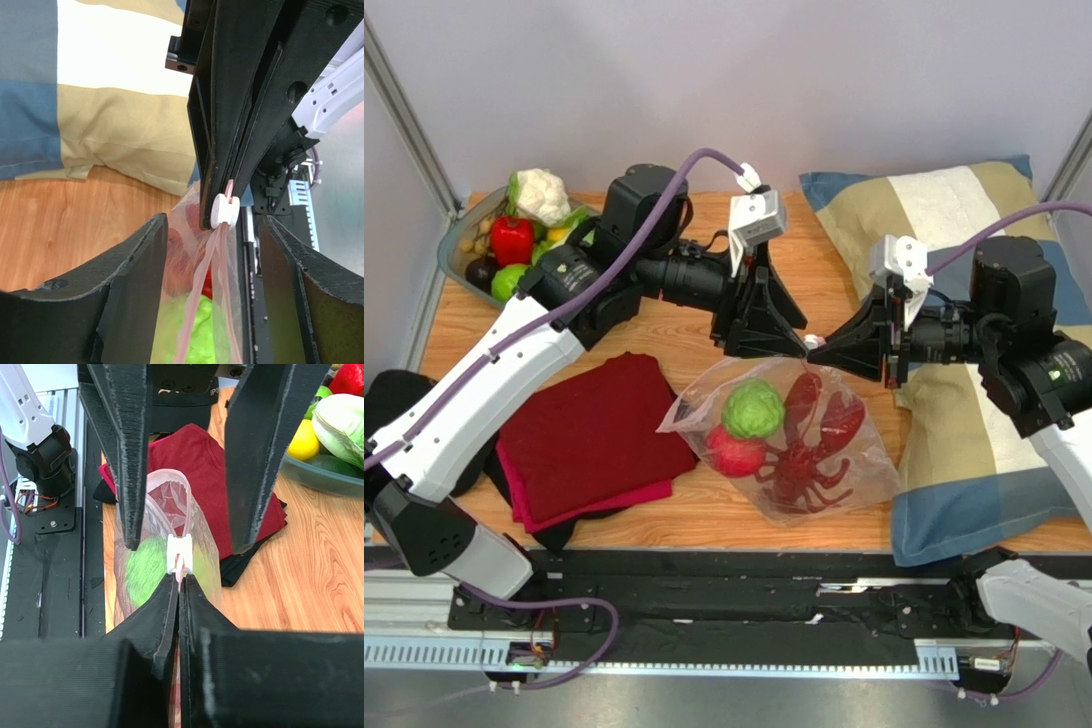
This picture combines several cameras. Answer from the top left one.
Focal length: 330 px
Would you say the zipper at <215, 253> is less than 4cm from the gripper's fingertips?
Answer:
yes
